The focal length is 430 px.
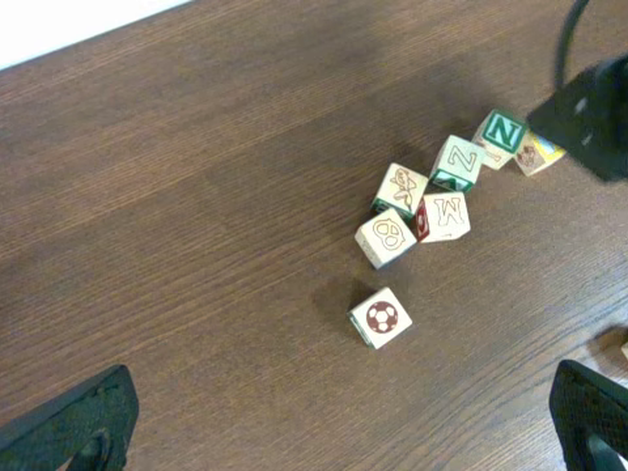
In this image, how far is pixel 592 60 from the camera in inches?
14.74

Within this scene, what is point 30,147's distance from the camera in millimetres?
342

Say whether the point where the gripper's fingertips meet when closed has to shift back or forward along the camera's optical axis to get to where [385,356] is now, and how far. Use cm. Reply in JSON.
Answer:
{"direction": "forward", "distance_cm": 21.1}

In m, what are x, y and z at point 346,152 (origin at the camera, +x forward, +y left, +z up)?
(0.346, -0.027, 0.068)

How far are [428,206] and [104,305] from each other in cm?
24.2

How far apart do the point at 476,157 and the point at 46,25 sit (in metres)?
0.347

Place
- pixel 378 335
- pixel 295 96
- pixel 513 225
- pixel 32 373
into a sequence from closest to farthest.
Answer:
pixel 378 335, pixel 32 373, pixel 513 225, pixel 295 96

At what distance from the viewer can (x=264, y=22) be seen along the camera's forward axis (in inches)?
14.78

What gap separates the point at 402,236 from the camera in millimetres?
296

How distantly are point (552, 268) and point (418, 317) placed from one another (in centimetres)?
11.8

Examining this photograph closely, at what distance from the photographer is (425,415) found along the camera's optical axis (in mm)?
296

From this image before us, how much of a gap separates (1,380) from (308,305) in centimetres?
21.1

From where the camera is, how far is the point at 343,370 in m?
0.303

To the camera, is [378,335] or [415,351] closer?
[378,335]

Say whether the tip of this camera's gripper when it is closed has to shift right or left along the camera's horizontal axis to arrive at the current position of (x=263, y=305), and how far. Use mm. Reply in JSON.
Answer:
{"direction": "left", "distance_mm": 43}

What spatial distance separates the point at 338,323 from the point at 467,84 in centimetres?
23.7

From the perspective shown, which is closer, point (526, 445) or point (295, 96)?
point (526, 445)

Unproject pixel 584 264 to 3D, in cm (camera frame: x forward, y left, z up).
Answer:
(32.5, -21.8, -2.4)

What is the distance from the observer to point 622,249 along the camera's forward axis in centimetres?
32.8

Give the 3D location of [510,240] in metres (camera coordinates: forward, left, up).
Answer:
(0.329, -0.158, -0.004)

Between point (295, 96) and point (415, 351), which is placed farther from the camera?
point (295, 96)

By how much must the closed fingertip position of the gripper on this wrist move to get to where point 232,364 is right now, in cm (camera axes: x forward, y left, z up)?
(20.9, 6.4, -5.7)

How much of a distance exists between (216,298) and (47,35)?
0.821 feet

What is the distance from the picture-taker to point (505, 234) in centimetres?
33.0

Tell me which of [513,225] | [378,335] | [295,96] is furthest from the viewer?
[295,96]

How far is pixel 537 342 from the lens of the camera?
30.9 centimetres

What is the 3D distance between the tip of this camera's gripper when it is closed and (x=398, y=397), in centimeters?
22.6
